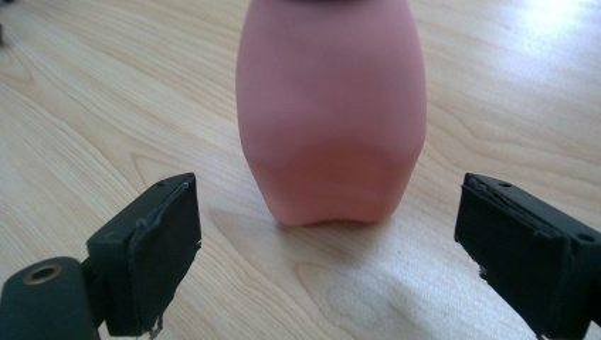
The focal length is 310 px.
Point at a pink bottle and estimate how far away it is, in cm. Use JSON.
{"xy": [330, 81], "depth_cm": 8.8}
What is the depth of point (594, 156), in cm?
16.5
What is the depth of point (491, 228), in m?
0.080
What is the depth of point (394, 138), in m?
0.100
